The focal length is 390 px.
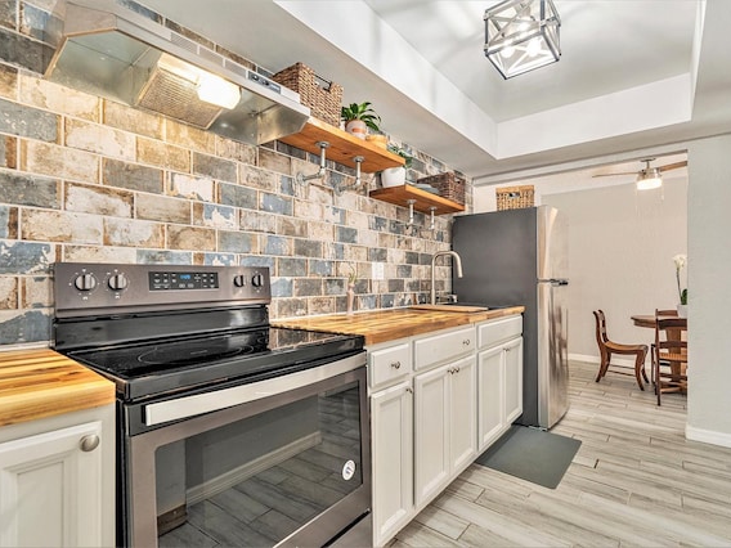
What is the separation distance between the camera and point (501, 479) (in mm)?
2155

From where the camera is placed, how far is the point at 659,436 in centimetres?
270

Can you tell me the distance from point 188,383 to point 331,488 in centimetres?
66

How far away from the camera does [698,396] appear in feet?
8.65

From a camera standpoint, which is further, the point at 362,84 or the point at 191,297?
the point at 362,84

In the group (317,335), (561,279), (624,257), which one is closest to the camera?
(317,335)

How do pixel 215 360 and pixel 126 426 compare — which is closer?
pixel 126 426

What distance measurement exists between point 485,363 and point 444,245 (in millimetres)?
1266

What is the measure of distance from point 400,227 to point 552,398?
171 cm

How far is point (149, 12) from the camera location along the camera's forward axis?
1452 mm

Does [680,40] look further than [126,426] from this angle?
Yes

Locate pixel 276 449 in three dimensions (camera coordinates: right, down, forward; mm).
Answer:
(-254, 501, 1110)

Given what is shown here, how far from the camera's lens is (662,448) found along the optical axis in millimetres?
2515

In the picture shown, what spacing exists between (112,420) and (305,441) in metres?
0.58

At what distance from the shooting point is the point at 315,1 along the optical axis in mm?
1550

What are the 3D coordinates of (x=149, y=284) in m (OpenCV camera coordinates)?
(-0.74, 0.04, 1.36)

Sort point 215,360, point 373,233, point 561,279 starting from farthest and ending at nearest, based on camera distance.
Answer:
1. point 561,279
2. point 373,233
3. point 215,360

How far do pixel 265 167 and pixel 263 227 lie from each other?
28 cm

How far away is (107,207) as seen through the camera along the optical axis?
1.32 meters

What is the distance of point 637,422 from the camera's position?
9.74ft

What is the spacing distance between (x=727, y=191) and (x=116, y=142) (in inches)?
137

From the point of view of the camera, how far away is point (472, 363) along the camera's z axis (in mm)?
2138

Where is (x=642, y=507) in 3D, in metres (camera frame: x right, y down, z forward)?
(1.37, 1.15, 1.87)
